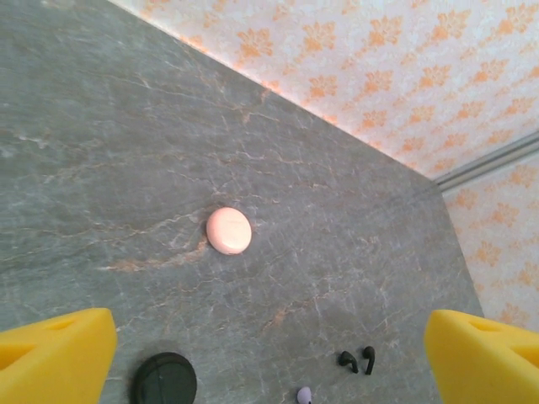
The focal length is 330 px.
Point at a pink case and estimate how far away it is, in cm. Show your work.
Pixel: (228, 230)
Edge pixels: (211, 214), (246, 248)
Span in the image = √((246 - 211)² + (248 - 214)²) = 49 px
True span ≈ 5.0 cm
Distance from the camera = focal length × true span / span in the image = 330 × 5.0 / 49 = 33.7 cm
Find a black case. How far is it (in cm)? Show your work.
Pixel: (164, 381)
Edge pixels: (134, 377), (195, 377)
Span in the image = 195 - 134 = 61 px
True span ≈ 4.5 cm
Distance from the camera = focal length × true span / span in the image = 330 × 4.5 / 61 = 24.3 cm
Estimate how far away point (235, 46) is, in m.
0.48
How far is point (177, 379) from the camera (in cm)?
24.6
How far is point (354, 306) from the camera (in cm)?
43.5
